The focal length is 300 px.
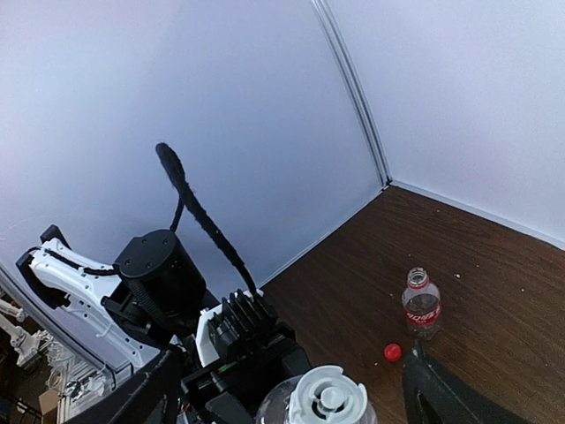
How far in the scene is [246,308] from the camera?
15.5 cm

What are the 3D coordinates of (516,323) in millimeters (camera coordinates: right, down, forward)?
(390, 192, 379)

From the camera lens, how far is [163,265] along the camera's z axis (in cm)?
21.1

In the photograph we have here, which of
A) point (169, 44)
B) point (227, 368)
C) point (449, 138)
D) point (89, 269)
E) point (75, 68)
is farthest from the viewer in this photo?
point (449, 138)

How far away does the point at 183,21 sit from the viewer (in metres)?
0.524

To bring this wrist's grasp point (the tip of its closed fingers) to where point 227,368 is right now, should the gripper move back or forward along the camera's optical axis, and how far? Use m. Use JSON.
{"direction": "forward", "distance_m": 0.097}

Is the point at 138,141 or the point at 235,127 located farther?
the point at 235,127

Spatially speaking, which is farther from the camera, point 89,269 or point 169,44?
point 169,44

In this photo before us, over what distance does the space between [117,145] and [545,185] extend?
2.813 feet

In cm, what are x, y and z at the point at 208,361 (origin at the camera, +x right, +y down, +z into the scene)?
(-5.6, 10.9, 19.2)

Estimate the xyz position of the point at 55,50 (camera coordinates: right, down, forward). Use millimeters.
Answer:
(-461, -317, 412)

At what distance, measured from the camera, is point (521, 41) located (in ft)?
1.070

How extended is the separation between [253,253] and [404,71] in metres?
0.578

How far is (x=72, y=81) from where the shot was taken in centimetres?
45.3

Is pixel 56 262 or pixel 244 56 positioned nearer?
pixel 56 262

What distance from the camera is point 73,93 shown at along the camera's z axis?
462 mm

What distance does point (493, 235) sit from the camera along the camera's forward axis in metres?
0.544

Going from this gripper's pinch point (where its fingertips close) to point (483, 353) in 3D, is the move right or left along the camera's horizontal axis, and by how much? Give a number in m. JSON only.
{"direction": "right", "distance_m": 0.318}

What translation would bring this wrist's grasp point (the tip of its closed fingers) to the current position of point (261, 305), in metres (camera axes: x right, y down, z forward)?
(-0.015, -0.003, 0.066)

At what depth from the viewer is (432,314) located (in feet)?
1.307

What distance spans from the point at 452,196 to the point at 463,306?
329mm

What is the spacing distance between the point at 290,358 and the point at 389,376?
1.076ft

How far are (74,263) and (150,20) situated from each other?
0.493 metres

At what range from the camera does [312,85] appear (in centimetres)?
71.5

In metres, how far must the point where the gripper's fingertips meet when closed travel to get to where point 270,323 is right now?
0.072

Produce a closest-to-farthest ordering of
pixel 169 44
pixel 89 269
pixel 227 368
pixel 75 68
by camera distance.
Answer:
1. pixel 227 368
2. pixel 89 269
3. pixel 75 68
4. pixel 169 44

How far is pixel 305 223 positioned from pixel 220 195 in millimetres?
256
